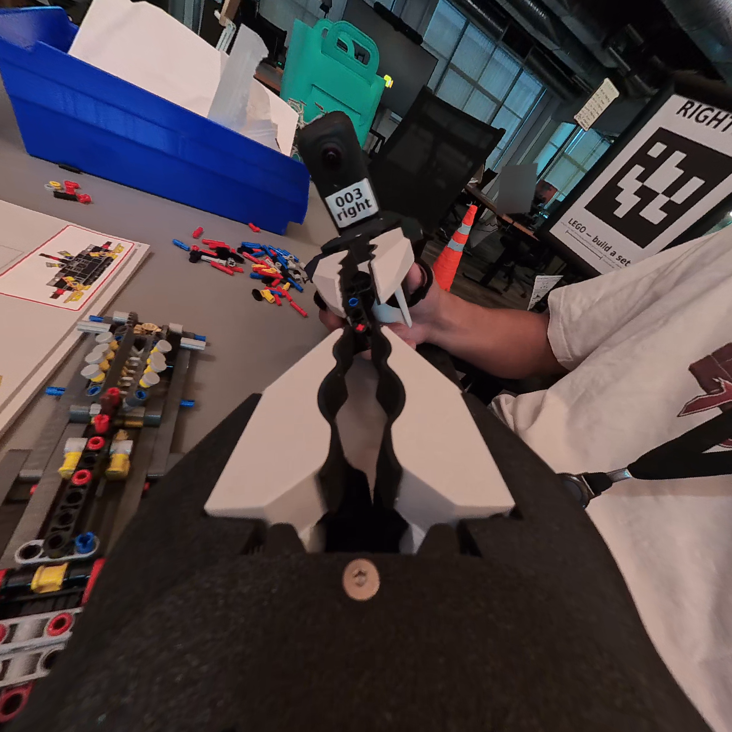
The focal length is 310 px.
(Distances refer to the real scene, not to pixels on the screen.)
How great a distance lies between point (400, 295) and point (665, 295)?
0.324 m

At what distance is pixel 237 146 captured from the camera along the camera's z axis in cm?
34.6

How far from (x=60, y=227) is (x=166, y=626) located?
354 millimetres

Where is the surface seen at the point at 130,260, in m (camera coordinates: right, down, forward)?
(-0.208, -0.093, 0.270)

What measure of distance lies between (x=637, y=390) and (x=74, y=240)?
0.514 m

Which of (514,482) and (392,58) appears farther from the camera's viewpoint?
(392,58)

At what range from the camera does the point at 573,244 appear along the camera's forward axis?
2.143 ft

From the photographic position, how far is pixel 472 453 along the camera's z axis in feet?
0.250

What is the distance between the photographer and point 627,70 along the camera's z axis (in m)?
4.258

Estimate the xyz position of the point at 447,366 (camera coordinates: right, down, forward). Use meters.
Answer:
(0.097, 0.001, 0.363)

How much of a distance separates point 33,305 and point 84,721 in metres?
0.262

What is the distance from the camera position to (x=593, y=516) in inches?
10.51

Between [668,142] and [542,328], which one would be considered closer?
[542,328]

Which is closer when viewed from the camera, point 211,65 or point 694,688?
point 694,688

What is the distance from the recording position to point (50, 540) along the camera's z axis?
4.40 inches

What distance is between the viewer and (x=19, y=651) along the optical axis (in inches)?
3.95

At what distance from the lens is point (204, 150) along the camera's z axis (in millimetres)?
343
